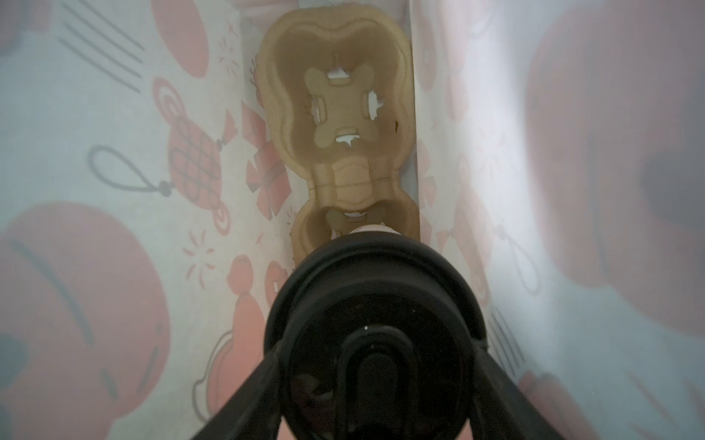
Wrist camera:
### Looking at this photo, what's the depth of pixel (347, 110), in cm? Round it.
19

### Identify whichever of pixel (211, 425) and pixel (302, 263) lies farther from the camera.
pixel (302, 263)

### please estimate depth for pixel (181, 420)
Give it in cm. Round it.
9

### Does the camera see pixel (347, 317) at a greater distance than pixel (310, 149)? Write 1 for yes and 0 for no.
0

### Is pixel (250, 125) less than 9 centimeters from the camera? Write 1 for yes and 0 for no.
0

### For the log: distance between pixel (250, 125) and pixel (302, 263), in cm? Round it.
10

